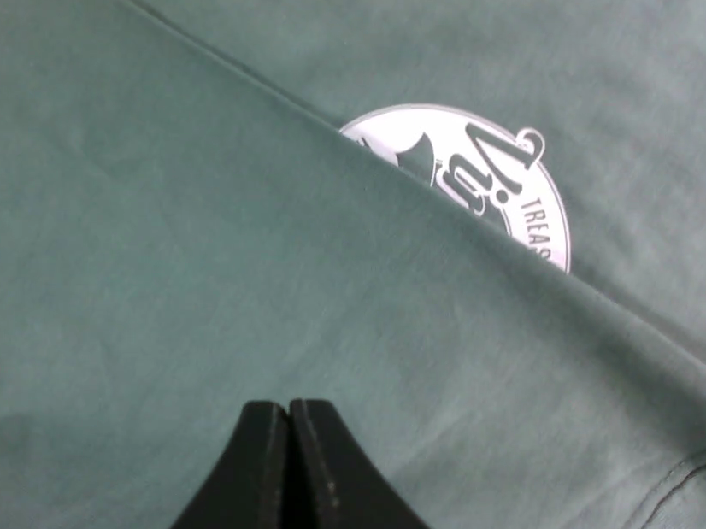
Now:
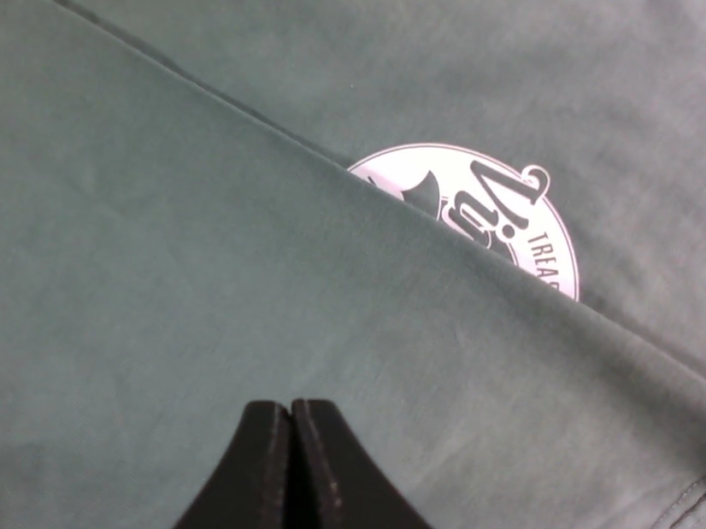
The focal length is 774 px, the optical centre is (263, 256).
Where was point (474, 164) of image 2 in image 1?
[469, 126]
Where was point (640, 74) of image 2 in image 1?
[637, 38]
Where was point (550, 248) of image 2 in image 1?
[542, 214]
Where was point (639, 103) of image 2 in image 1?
[635, 68]
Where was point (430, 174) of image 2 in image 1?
[424, 136]
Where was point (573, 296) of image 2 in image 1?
[565, 264]
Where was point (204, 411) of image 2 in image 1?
[197, 380]
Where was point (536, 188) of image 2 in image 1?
[530, 152]
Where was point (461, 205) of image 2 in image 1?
[455, 169]
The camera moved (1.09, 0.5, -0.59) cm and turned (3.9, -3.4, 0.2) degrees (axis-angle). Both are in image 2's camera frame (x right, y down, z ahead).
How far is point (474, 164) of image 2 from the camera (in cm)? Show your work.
Match in image 1: (469, 126)
Lens distortion: small
Without the rotation = (469, 126) rotated by (-3.9, 3.4, -0.2) degrees = (517, 177)
Parallax in x = 517 − 474 = 43 px
Pixels from centre = 517 − 263 = 254 px
Depth = (focal length × move right − pixels from centre × move ahead) / parallax = (774 × 1.09 − 254 × (-0.59)) / 43 = (843.66 − (-149.86)) / 43 = 993.52 / 43 = 23.1 cm
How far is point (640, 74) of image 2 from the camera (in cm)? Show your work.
Match in image 1: (637, 38)
Lens distortion: small
Without the rotation = (637, 38) rotated by (-3.9, 3.4, -0.2) degrees = (688, 87)
Parallax in x = 688 − 640 = 48 px
Pixels from centre = 688 − 263 = 425 px
Depth = (focal length × move right − pixels from centre × move ahead) / parallax = (774 × 1.09 − 425 × (-0.59)) / 48 = (843.66 − (-250.75)) / 48 = 1094.41 / 48 = 22.8 cm
